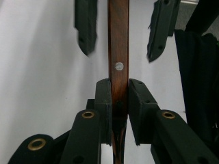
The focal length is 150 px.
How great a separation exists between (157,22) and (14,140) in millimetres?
159

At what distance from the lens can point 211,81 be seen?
24.6 centimetres

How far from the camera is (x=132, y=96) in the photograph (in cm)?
8.6

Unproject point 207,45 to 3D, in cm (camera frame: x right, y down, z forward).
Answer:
(18.5, -6.9, 28.2)

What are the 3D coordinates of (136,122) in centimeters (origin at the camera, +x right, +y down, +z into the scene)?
(1.4, 2.1, 7.7)

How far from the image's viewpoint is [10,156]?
0.133m

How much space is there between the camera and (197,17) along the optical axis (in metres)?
0.377

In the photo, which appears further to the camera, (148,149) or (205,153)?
(148,149)

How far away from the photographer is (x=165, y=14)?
9.4 centimetres

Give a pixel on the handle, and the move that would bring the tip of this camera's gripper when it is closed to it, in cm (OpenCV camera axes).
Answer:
(118, 41), offset (-0.1, -3.2, -2.2)

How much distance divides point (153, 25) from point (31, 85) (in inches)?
5.30

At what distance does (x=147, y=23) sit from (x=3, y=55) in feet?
0.611

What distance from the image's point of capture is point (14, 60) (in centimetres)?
16.6

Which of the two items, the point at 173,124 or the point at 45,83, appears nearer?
the point at 173,124

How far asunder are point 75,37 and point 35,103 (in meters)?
0.093

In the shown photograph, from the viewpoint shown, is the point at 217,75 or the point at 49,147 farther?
the point at 217,75

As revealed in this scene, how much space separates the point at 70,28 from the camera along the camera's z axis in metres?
0.190

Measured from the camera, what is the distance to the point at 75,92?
0.161 m
